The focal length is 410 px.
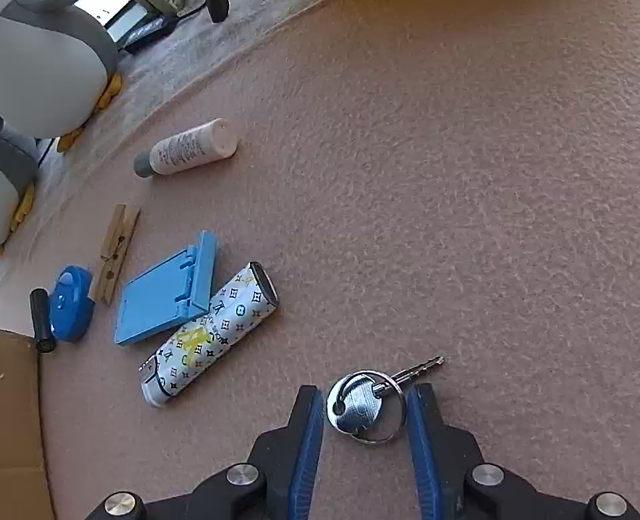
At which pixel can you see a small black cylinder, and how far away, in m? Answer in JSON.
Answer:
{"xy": [42, 322], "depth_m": 0.251}

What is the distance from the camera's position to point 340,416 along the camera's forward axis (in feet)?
0.426

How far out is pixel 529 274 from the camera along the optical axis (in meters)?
0.116

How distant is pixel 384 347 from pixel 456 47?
13.0cm

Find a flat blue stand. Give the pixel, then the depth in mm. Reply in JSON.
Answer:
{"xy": [160, 302], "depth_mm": 181}

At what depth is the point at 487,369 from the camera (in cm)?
11.4

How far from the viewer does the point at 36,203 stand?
0.362 m

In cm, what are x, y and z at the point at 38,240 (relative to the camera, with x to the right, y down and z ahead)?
(-26.5, -2.4, 31.9)

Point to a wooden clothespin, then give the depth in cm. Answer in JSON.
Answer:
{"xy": [116, 252], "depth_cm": 22.1}

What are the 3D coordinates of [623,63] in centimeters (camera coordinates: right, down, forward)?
(11.6, -8.2, 11.5)

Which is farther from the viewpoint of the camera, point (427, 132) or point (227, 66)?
point (227, 66)

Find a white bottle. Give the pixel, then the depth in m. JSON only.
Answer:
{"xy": [190, 148], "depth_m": 0.192}

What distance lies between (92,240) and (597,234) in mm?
287

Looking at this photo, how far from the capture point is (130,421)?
0.613ft

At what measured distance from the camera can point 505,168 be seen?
13.0 cm

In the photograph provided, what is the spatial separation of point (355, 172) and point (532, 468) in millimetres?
124

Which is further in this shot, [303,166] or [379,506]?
[303,166]

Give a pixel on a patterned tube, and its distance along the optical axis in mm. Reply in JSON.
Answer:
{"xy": [213, 334], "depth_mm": 158}

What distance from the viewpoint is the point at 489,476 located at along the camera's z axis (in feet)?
0.222

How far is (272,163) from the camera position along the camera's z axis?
0.605ft

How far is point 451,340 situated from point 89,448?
21.9 centimetres
